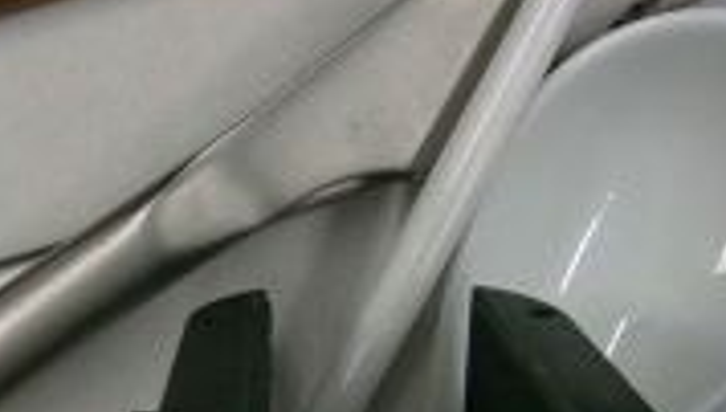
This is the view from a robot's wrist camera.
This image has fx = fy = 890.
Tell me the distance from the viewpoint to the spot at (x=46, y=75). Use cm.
11 cm
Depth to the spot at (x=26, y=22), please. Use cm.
11 cm
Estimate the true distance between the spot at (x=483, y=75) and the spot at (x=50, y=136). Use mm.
55 mm
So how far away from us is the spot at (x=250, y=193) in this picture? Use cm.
11 cm
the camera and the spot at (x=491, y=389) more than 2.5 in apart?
yes
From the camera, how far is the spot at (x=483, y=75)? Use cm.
11 cm
